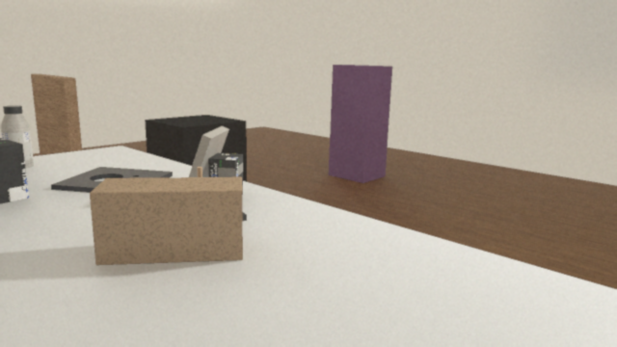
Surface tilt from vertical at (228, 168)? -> 0 deg
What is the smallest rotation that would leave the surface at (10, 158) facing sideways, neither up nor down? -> 0 deg
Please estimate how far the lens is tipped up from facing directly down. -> 76 deg
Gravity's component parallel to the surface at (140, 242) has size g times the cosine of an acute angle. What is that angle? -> 0 deg
